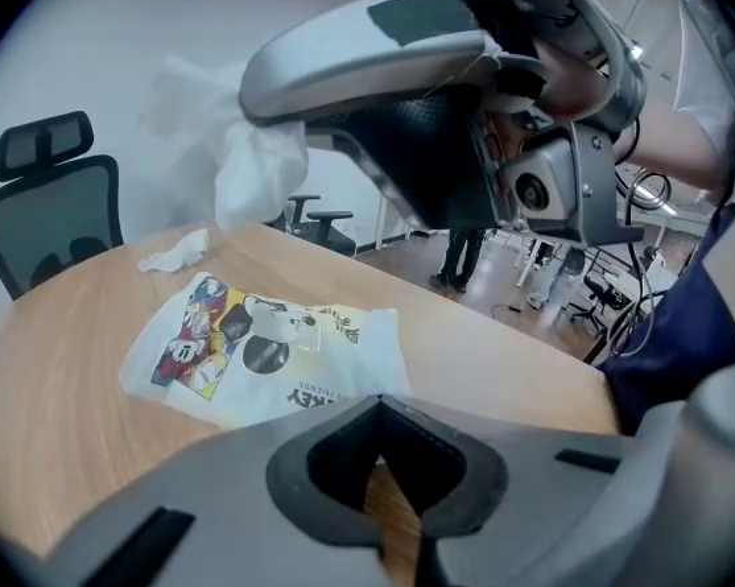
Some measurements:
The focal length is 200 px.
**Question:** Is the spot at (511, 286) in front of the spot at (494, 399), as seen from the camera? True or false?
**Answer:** False

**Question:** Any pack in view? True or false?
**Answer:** True

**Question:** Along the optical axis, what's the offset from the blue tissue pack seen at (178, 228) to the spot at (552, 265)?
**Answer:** No blue tissue pack in view, so I can't say.

